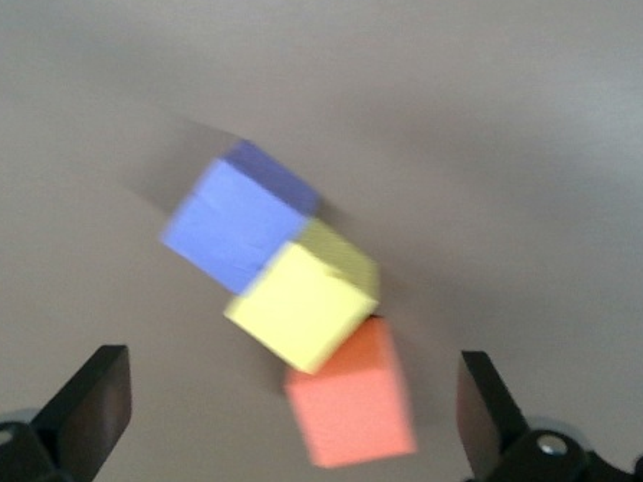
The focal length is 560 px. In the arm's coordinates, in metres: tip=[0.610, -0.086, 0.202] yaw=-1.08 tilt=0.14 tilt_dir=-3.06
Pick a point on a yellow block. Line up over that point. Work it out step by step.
Yellow block: at (317, 291)
Spot straight below the gripper: (332, 195)
Error right in the picture ~ -0.007 m
Error up in the picture ~ -0.042 m
Picture right, in the arm's axes = (cos(yaw), sin(yaw)) = (cos(-1.08), sin(-1.08)) = (0.471, -0.882)
Picture up, in the arm's axes = (-sin(yaw), cos(yaw)) = (0.882, 0.471)
Move = error right * picture right + error up * picture up = -0.007 * (0.471, -0.882) + (-0.042) * (0.882, 0.471) = (-0.040, -0.014) m
Goal = tip + move = (0.610, -0.086) + (-0.040, -0.014) = (0.570, -0.100) m
Distance to move = sqrt((-0.040)**2 + (-0.014)**2) = 0.042 m
Lined up before moving (within 0.02 m)? 0.042 >= 0.02, so no
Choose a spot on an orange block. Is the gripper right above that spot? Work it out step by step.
Orange block: at (351, 403)
Spot straight below the gripper: (332, 195)
Error right in the picture ~ 0.012 m
Error up in the picture ~ -0.115 m
Picture right, in the arm's axes = (cos(yaw), sin(yaw)) = (cos(-1.08), sin(-1.08)) = (0.471, -0.882)
Picture up, in the arm's axes = (-sin(yaw), cos(yaw)) = (0.882, 0.471)
Move = error right * picture right + error up * picture up = 0.012 * (0.471, -0.882) + (-0.115) * (0.882, 0.471) = (-0.096, -0.065) m
Goal = tip + move = (0.610, -0.086) + (-0.096, -0.065) = (0.514, -0.151) m
Distance to move = sqrt((-0.096)**2 + (-0.065)**2) = 0.116 m
Lined up (within 0.02 m)? 0.116 >= 0.02, so no
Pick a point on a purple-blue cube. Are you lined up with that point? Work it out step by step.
Purple-blue cube: at (249, 205)
Spot straight below the gripper: (332, 195)
Error right in the picture ~ -0.043 m
Error up in the picture ~ 0.011 m
Picture right, in the arm's axes = (cos(yaw), sin(yaw)) = (cos(-1.08), sin(-1.08)) = (0.471, -0.882)
Picture up, in the arm's axes = (-sin(yaw), cos(yaw)) = (0.882, 0.471)
Move = error right * picture right + error up * picture up = -0.043 * (0.471, -0.882) + 0.011 * (0.882, 0.471) = (-0.011, 0.043) m
Goal = tip + move = (0.610, -0.086) + (-0.011, 0.043) = (0.599, -0.043) m
Distance to move = sqrt((-0.011)**2 + 0.043**2) = 0.044 m
Lined up (within 0.02 m)? 0.044 >= 0.02, so no
